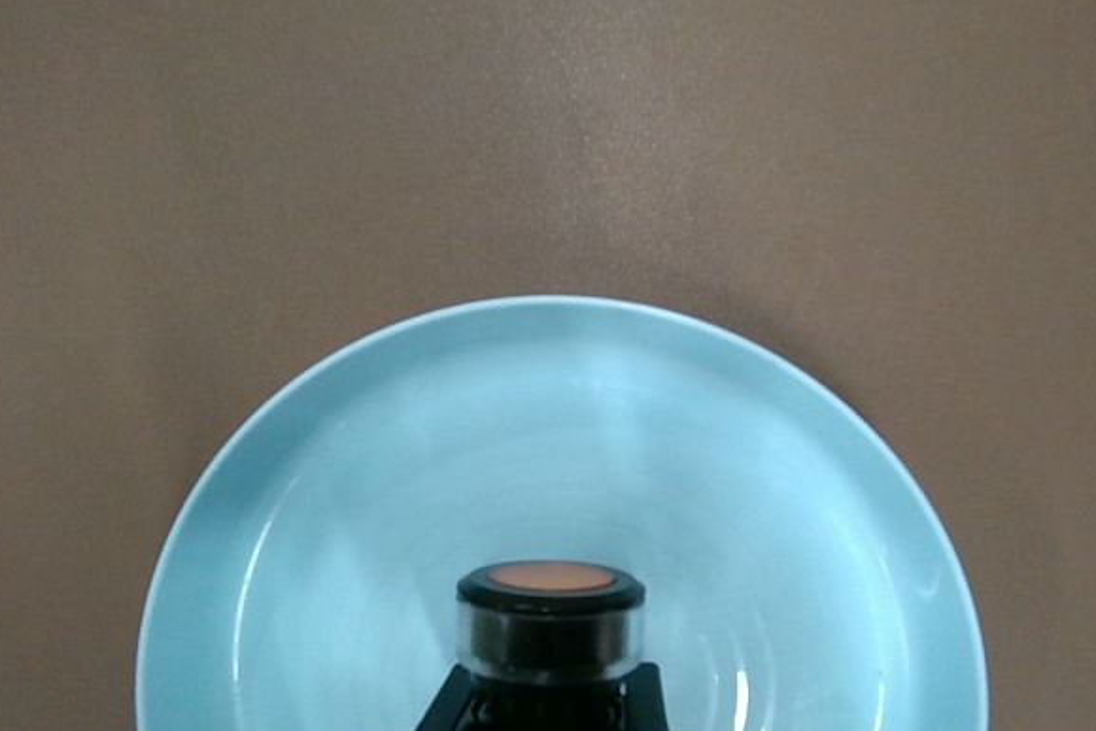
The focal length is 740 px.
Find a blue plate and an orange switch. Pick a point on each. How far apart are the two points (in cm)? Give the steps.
Blue plate: pixel (329, 484), depth ≈ 16.5 cm
Orange switch: pixel (548, 626), depth ≈ 12.3 cm
Gap in the image plane ≈ 5.7 cm
Depth gap = 16.5 - 12.3 = 4.2 cm
Distance = √(gap in the image plane² + depth gap²) = √(5.7² + 4.2²) = 7.1 cm
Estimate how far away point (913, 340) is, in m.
0.17
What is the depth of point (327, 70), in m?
0.16
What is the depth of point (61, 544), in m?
0.18
